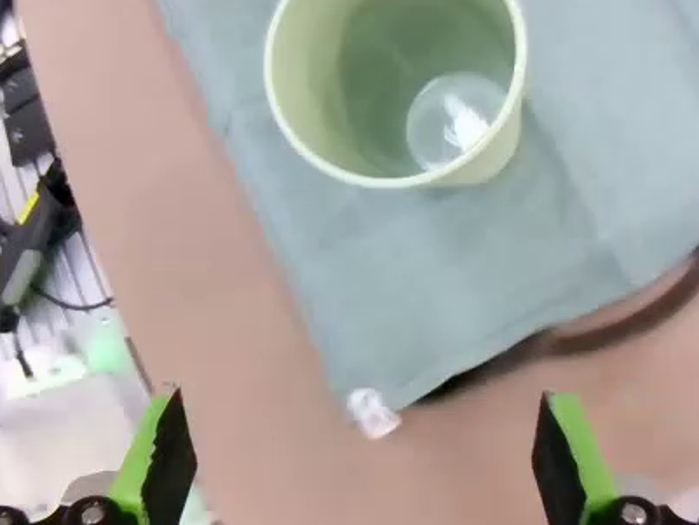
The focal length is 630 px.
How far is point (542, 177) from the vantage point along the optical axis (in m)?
0.328

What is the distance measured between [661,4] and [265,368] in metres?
0.323

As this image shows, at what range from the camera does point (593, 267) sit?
32.2 centimetres

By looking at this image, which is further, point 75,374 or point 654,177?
point 75,374

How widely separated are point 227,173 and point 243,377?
13.2 cm

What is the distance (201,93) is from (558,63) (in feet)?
0.747

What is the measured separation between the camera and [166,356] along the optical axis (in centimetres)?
42.4

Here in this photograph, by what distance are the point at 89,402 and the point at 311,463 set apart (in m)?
0.273

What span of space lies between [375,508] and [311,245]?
171 mm

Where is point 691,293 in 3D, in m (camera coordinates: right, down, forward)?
(0.186, 0.019, 0.311)

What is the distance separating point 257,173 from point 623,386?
0.824ft

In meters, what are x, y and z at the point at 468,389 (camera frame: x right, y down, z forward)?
(0.068, 0.074, 0.357)

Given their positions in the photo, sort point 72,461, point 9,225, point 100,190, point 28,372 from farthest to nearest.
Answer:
point 9,225 → point 28,372 → point 72,461 → point 100,190

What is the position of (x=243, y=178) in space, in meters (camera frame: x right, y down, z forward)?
(-0.067, -0.052, 0.392)

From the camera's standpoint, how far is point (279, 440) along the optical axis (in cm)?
40.0

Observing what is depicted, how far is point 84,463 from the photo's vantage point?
0.499 m

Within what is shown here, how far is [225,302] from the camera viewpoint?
40.5 centimetres

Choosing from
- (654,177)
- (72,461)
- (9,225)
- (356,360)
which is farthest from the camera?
(9,225)

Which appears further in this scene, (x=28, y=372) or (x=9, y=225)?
(x=9, y=225)

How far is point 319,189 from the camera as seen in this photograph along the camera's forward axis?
0.366 metres

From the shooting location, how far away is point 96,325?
61.5 cm

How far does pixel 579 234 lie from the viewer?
1.066ft

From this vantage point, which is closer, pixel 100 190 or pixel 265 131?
pixel 265 131
